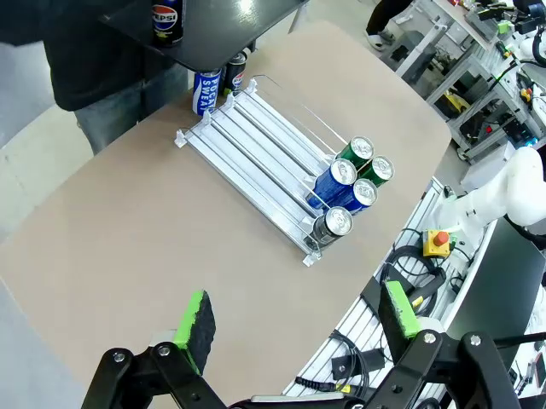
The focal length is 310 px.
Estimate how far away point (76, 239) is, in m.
0.505
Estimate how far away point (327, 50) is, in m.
0.856
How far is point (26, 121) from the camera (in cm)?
136.6
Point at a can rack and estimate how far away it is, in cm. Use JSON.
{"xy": [271, 161], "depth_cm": 66.3}
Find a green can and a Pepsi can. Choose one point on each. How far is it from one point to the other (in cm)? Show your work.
Green can: pixel (378, 170), depth ≈ 56.0 cm
Pepsi can: pixel (206, 81), depth ≈ 56.0 cm
Offset in the image plane ≈ 37.5 cm
Depth offset = 56.0 - 56.0 = 0.0 cm
Total distance = sqrt(offset in the image plane^2 + depth offset^2) = sqrt(37.5^2 + 0.0^2) = 37.5 cm
